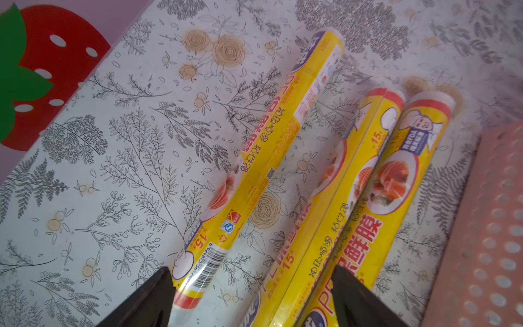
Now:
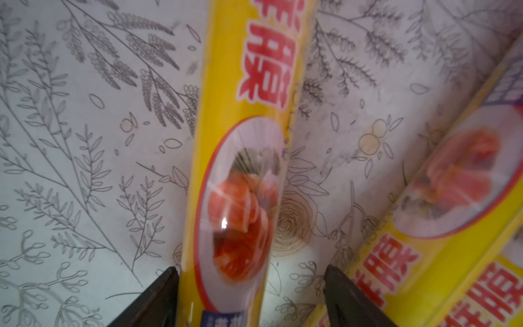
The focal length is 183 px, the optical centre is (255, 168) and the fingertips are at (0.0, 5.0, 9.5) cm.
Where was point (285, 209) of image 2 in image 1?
[263, 200]
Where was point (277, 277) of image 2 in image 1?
[262, 242]
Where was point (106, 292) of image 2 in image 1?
[168, 251]
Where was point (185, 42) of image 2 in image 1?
[214, 128]
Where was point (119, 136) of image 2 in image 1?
[183, 168]
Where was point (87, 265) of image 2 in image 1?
[161, 234]
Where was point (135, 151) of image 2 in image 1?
[190, 174]
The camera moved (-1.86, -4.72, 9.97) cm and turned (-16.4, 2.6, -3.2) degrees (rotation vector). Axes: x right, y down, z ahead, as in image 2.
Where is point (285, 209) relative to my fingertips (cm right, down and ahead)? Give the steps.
Same point in image 1: (263, 200)
Lens distortion: small
With the camera's turn undone = (263, 200) rotated by (16.4, -2.6, 3.2) degrees = (254, 147)
Shift in y = 147 - 209 = -62 px
Pixels from centre = 147 - 168 = -21 px
Depth = (focal length * move down - pixels from centre * move ahead) / shift = (183 * (-4.72) - (-21) * 9.97) / (-62) = (-863.76 - (-209.37)) / (-62) = -654.39 / (-62) = 10.6 cm
Right of the camera ~ 1.7 cm
Down from the camera ~ 2.2 cm
Offset = (right, down, depth) - fingertips = (1.7, 2.2, 10.6) - (0.0, 5.0, 9.5) = (1.7, -2.8, 1.1) cm
Between the fingers? no
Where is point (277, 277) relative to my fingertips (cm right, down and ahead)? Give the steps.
Same point in image 1: (262, 242)
Lens distortion: small
With the camera's turn undone = (262, 242) rotated by (16.4, -2.6, 3.2) degrees = (251, 186)
Shift in y = 186 - 277 = -91 px
Pixels from centre = 186 - 168 = 18 px
Depth = (focal length * move down - pixels from centre * move ahead) / shift = (183 * (-4.72) - 18 * 9.97) / (-91) = (-863.76 - 179.46) / (-91) = -1043.22 / (-91) = 11.5 cm
Right of the camera ~ 1.4 cm
Down from the camera ~ 6.5 cm
Offset = (right, down, depth) - fingertips = (1.4, 6.5, 11.5) - (0.0, 5.0, 9.5) = (1.4, 1.5, 2.0) cm
Between the fingers? no
